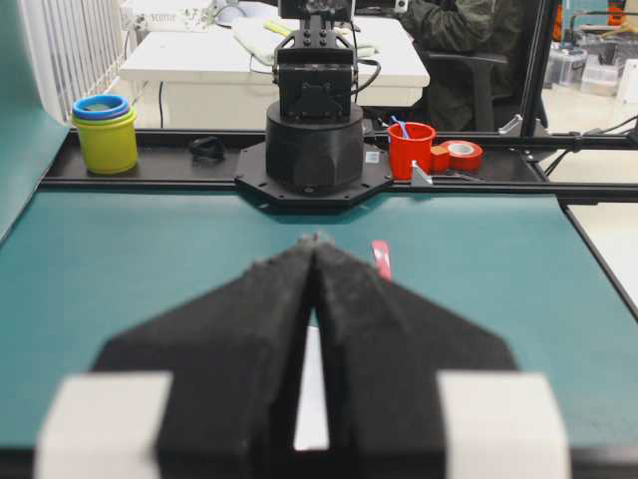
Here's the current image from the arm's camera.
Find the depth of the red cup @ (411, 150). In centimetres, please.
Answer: 83.5 cm.
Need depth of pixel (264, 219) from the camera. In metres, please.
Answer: 0.749 m.
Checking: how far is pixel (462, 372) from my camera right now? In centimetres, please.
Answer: 6.3 cm.
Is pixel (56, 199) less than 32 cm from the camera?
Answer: No.
